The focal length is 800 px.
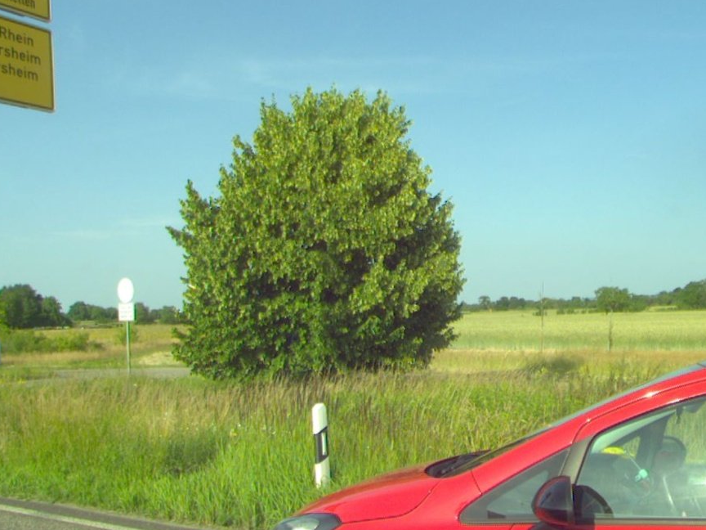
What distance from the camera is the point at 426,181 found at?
18682 millimetres

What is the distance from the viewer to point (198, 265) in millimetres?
19191

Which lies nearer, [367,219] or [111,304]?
[367,219]

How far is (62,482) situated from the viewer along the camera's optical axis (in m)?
7.87

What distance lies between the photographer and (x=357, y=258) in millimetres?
18090

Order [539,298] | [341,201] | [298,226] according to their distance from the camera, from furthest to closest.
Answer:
1. [539,298]
2. [298,226]
3. [341,201]

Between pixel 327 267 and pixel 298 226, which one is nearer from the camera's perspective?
pixel 327 267

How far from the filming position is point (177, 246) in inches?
731

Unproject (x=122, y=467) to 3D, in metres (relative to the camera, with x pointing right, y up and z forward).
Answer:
(-2.38, -2.01, 8.24)

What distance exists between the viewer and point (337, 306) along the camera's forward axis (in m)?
17.0

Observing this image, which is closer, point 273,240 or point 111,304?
point 273,240

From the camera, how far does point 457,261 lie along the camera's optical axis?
62.3 feet

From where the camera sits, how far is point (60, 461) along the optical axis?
8.86 m

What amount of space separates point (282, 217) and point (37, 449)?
9.22 meters

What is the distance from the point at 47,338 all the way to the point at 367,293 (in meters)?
56.2

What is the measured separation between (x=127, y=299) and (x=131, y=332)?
49319mm

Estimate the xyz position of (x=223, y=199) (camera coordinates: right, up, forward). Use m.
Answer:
(-2.80, 1.33, 17.64)

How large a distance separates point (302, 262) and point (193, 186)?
334 cm

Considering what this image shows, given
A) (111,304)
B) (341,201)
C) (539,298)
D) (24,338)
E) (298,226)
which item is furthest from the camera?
(24,338)

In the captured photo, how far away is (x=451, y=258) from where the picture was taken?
18215 millimetres

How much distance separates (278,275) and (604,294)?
25969 mm

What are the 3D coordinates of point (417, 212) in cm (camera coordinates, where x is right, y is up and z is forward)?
(146, 113, 1829)

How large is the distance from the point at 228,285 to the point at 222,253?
2.29ft
